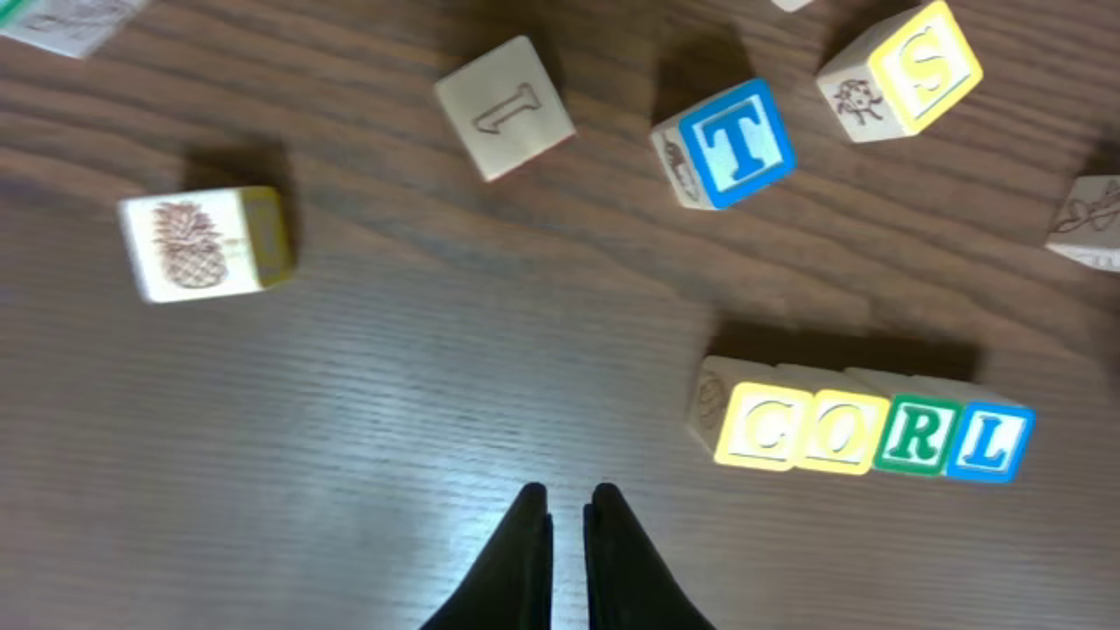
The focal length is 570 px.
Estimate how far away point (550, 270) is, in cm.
20.3
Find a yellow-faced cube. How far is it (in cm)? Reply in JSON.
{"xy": [907, 70], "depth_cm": 17.4}
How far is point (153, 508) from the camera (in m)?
0.202
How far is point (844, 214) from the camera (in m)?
0.213
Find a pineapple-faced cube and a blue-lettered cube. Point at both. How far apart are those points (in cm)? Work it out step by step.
Pineapple-faced cube: at (203, 237), depth ≈ 15.7 cm
Blue-lettered cube: at (721, 142), depth ≈ 17.1 cm
Difference in the image plane ≈ 15.1 cm
Depth difference = 17.1 - 15.7 = 1.4 cm
Distance = sqrt(difference in the image plane^2 + depth difference^2) = sqrt(15.1^2 + 1.4^2) = 15.2 cm
